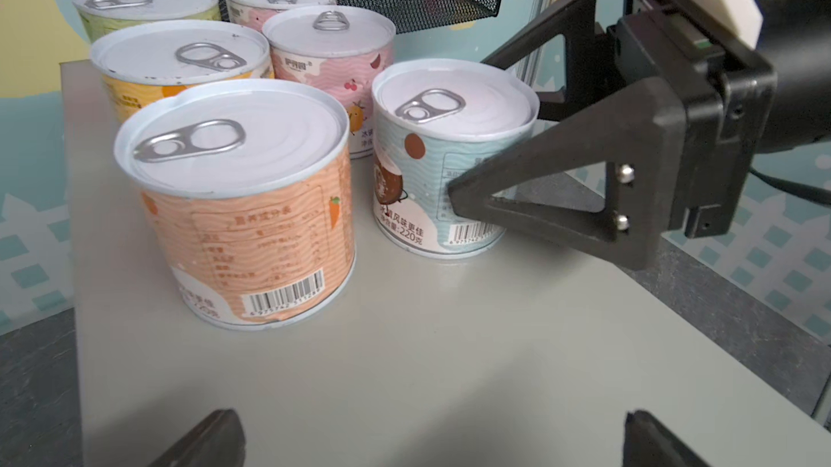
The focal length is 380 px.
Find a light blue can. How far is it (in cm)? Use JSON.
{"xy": [430, 169], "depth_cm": 15.5}
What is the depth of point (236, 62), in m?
0.183
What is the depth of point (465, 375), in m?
0.143
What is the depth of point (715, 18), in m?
0.130
